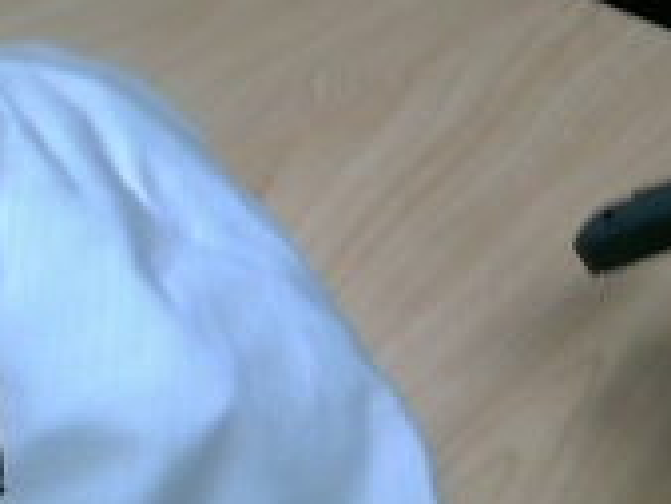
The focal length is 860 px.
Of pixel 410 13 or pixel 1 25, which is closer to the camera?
pixel 1 25

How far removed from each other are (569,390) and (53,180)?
154 mm

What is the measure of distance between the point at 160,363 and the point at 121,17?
264 mm

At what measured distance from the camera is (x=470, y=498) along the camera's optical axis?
0.216 meters

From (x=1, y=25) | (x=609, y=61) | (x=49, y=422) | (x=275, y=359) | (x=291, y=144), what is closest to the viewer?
(x=49, y=422)

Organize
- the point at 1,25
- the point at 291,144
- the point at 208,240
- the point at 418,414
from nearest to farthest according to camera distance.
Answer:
the point at 208,240 < the point at 418,414 < the point at 291,144 < the point at 1,25

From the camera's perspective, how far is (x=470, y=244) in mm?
292

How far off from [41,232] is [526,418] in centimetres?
14.1

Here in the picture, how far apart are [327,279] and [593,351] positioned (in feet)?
0.275

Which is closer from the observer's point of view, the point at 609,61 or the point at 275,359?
the point at 275,359

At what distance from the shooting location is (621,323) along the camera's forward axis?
271 millimetres

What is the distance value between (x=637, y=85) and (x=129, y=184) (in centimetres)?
26.5

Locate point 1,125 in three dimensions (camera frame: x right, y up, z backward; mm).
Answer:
(-69, 26, -177)

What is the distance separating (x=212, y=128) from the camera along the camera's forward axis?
0.326 m

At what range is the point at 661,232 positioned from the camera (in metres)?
0.223

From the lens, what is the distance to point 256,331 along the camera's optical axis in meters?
0.182

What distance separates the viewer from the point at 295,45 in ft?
1.244

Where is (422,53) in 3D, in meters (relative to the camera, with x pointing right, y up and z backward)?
(0.039, 0.089, -0.388)

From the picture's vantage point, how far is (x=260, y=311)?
18.9 centimetres

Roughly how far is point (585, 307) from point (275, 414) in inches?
5.47

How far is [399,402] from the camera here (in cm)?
19.9

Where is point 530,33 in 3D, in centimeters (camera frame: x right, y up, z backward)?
(9.2, 10.4, -41.4)

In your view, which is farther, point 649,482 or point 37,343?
point 649,482
